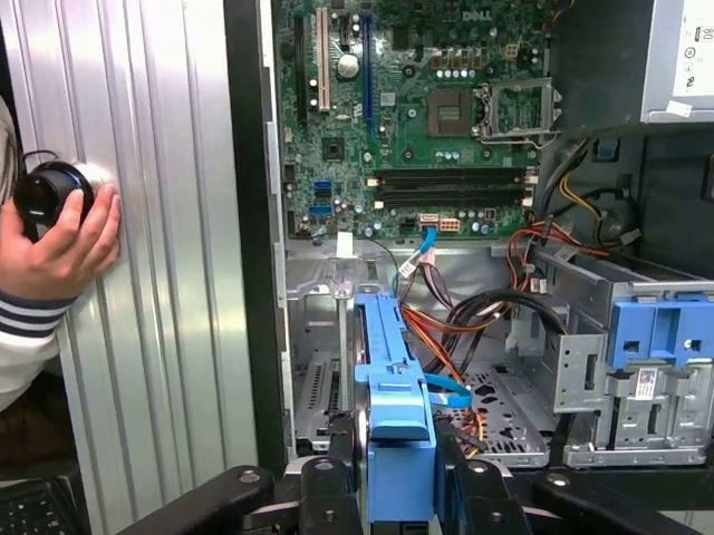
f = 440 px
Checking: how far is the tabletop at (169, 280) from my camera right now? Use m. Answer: 0.468 metres.
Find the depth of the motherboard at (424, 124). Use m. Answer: 0.412 metres.
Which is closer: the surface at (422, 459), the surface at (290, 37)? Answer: The surface at (422, 459).
